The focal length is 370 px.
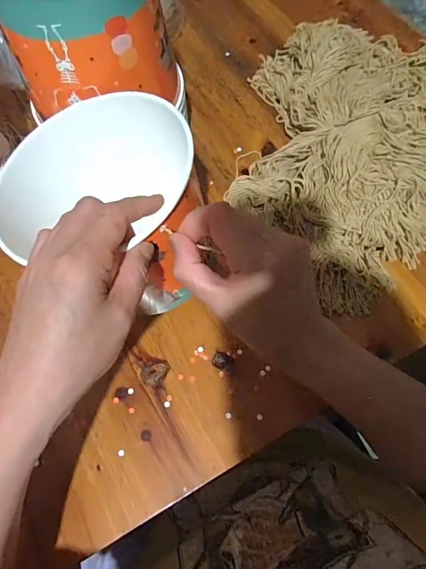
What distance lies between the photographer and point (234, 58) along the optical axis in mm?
510

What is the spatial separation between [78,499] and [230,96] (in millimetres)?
488

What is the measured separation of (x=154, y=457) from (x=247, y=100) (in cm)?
43.7

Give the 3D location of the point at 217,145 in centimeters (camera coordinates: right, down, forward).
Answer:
(0.6, -17.4, 46.2)

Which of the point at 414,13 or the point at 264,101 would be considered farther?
the point at 414,13

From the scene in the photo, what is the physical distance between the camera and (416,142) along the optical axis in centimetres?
38.8

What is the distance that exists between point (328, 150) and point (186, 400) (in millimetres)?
301

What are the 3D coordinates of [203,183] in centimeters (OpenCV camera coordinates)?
(-1.1, -12.1, 44.3)

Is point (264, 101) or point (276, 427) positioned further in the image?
point (264, 101)

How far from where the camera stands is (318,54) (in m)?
0.447

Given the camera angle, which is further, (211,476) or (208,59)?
(208,59)

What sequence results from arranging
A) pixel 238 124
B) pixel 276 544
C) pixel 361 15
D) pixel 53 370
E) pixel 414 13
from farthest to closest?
1. pixel 414 13
2. pixel 361 15
3. pixel 238 124
4. pixel 276 544
5. pixel 53 370

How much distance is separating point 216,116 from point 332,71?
0.147 m

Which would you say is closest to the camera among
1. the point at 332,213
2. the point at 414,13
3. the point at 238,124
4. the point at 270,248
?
the point at 270,248

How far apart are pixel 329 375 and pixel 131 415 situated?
0.634 feet

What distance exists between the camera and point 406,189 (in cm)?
36.8

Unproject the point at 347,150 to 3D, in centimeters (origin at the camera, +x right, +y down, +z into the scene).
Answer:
(14.0, -13.9, 38.5)

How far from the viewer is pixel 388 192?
1.213ft

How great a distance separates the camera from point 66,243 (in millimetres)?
206

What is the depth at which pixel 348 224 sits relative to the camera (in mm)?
371

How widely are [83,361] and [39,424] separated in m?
0.040

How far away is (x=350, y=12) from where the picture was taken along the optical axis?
0.537 m

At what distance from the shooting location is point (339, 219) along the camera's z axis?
0.376 m
